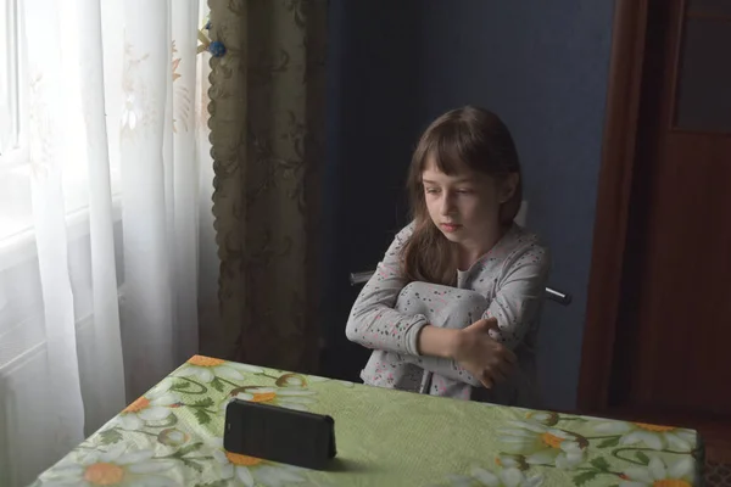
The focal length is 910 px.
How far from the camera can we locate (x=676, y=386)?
2.89 metres

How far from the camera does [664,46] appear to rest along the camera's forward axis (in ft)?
8.71

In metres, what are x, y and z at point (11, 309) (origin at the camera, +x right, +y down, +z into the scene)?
(-0.59, 0.11, 1.51)

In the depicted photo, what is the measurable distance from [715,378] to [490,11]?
1343mm

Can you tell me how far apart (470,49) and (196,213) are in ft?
3.50

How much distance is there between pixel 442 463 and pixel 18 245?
0.83m

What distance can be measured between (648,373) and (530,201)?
68cm

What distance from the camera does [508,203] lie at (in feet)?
5.11

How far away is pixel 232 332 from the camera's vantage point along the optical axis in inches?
85.9

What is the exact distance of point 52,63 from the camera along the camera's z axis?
1.52 metres

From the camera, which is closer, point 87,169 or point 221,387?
point 221,387

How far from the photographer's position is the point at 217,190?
2074 mm

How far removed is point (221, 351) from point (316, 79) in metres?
0.74

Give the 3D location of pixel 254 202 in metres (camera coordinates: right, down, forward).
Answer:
(-0.28, -0.10, 2.28)

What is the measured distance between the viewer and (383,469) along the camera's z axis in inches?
42.7

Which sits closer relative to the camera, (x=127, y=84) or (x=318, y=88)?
(x=127, y=84)

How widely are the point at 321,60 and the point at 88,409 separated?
109 centimetres

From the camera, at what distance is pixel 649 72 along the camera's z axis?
2670 mm

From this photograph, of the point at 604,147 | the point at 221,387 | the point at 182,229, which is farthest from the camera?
the point at 604,147

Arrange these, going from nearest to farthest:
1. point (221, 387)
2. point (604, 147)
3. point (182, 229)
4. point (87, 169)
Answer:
point (221, 387), point (87, 169), point (182, 229), point (604, 147)

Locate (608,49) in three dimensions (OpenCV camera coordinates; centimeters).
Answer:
(70, -56, 262)

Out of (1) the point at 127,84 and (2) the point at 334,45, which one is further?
(2) the point at 334,45

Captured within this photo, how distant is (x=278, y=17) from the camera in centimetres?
220
